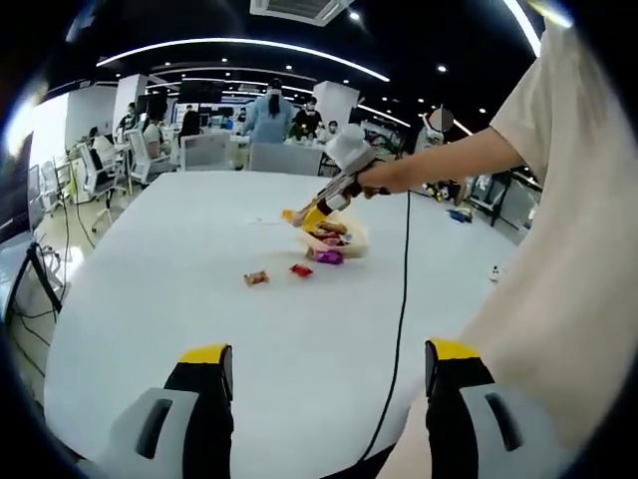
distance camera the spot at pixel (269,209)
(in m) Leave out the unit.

0.667

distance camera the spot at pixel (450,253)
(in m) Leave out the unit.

0.690

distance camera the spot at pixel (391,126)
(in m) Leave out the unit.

5.263

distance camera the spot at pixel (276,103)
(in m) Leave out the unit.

1.742

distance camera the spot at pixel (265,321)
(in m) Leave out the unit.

0.306

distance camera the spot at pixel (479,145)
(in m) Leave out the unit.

0.228

